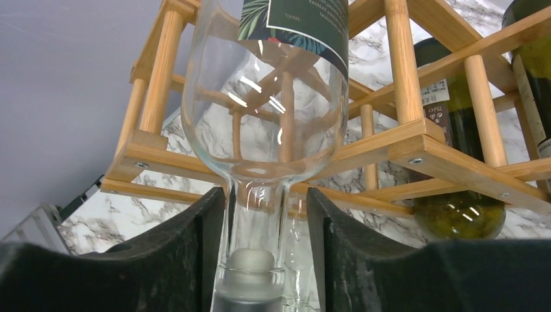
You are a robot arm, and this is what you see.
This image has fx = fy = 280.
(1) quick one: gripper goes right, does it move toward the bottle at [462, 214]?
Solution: Yes.
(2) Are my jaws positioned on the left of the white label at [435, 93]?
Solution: Yes.
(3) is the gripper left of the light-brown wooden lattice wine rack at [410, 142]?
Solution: Yes.
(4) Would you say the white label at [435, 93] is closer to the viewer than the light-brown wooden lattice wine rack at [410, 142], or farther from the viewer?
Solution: Farther.
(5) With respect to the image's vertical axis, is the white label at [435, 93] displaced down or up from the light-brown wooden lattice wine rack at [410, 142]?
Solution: Up.
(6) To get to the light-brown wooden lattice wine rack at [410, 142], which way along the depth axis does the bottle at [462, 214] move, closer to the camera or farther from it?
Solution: Closer.
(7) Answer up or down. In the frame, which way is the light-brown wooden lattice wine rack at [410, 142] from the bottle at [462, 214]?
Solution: Up.
